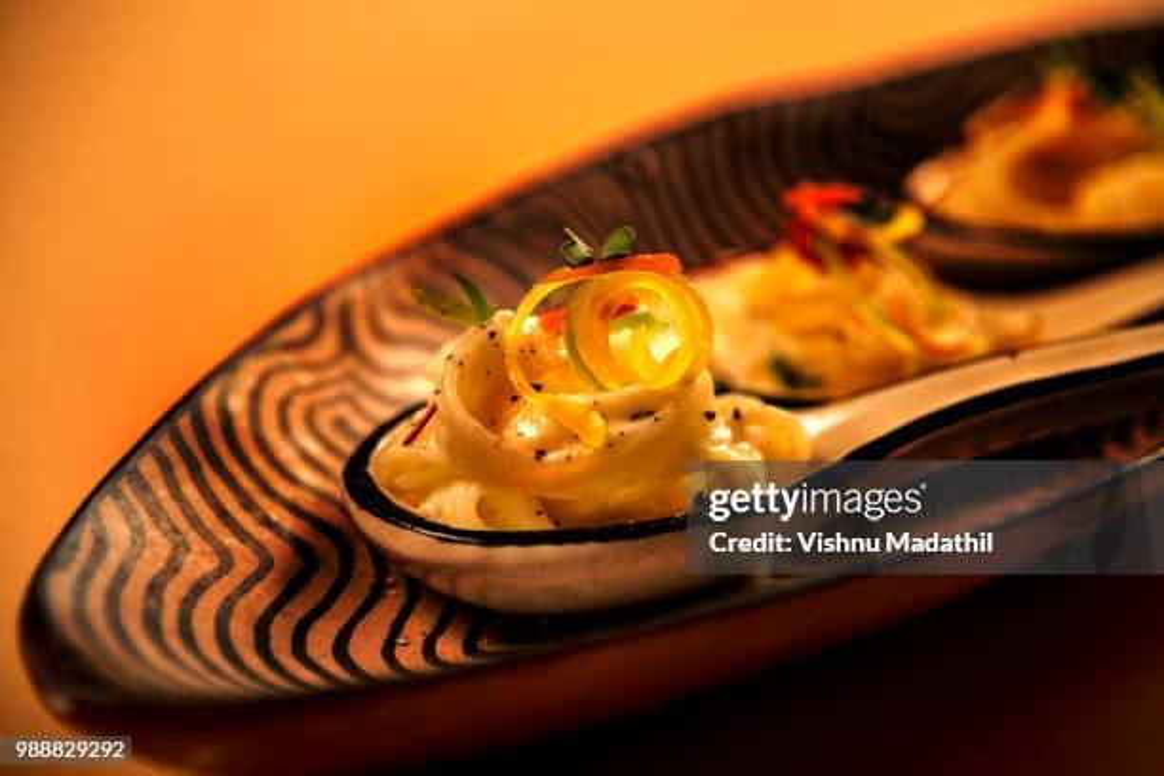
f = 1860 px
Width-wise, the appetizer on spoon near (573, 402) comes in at 4 centimeters.
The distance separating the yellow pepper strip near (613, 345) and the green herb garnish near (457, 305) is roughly 2 centimeters.
